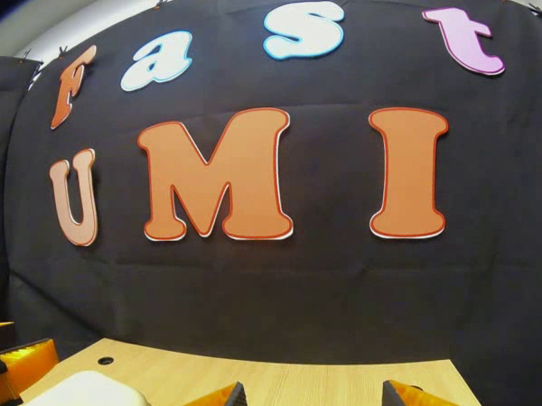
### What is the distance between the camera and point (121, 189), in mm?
Its depth is about 690 mm.

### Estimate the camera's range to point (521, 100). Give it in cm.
Around 45.2 cm.

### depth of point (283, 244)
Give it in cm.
Somewhere near 61.3 cm.

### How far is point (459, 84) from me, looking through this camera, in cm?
It's 49.2 cm away.

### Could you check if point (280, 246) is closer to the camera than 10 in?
nope

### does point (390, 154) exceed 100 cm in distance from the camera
nope

